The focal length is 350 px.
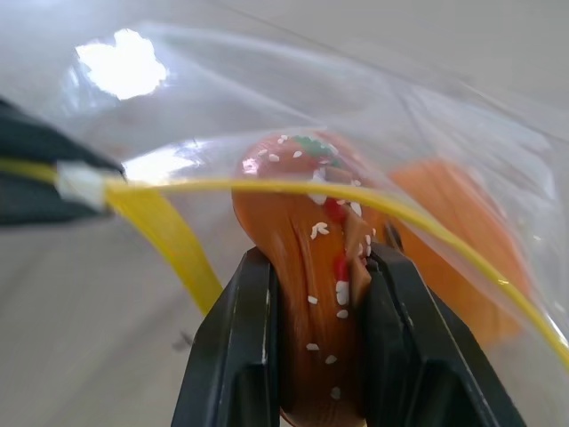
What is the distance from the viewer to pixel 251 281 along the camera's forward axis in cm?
6.9

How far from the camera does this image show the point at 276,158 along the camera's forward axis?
82mm

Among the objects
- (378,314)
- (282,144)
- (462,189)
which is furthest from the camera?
(462,189)

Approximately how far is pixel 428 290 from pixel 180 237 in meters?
0.05

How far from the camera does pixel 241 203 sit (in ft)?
0.26

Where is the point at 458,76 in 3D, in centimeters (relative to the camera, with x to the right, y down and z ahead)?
(11.4, -8.7, 22.2)

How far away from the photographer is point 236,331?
0.192ft

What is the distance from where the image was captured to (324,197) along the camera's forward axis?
0.07 metres

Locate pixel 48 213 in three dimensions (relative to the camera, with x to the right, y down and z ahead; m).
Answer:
(-0.053, 0.000, 0.079)

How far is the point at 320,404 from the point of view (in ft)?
0.22

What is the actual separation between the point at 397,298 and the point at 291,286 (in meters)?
0.02

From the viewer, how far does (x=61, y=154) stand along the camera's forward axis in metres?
0.08

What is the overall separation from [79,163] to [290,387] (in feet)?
0.22

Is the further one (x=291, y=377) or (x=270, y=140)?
(x=270, y=140)

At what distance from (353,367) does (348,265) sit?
0.063 feet

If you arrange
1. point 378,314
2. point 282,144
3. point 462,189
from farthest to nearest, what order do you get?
point 462,189
point 282,144
point 378,314

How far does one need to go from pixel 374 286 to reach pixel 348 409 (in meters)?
0.03

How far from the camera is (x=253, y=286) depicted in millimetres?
68

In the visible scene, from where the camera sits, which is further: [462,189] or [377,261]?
[462,189]

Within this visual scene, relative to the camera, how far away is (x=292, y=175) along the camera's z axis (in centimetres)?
7.8

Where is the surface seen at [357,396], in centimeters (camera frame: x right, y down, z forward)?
(1.5, 3.6, 6.7)

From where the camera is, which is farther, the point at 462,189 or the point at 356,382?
the point at 462,189
